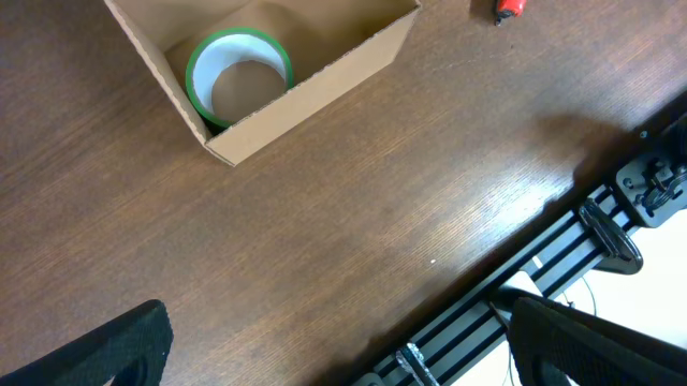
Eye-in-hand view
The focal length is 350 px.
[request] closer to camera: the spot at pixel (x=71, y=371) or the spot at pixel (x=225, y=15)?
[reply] The spot at pixel (x=71, y=371).
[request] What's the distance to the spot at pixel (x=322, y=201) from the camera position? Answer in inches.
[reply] 13.6 in.
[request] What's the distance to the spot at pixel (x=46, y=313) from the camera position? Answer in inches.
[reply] 12.4 in.
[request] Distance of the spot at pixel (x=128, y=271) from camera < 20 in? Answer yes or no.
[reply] Yes.
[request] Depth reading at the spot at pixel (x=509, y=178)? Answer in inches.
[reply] 14.3 in.
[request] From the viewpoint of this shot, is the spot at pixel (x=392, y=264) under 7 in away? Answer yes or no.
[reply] No.
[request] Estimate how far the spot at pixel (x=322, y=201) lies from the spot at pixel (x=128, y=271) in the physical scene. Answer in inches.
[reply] 7.6 in.
